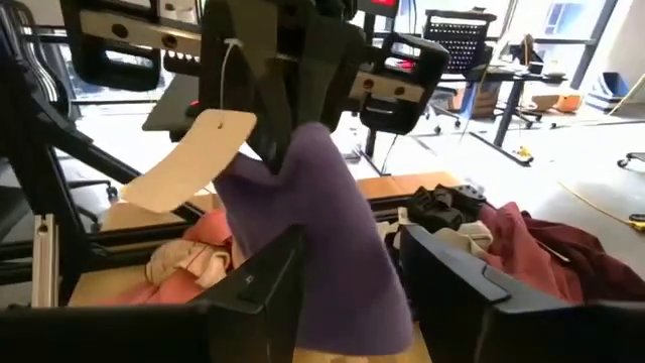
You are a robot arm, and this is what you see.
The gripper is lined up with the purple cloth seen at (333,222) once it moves 0.4in left and 0.2in up.
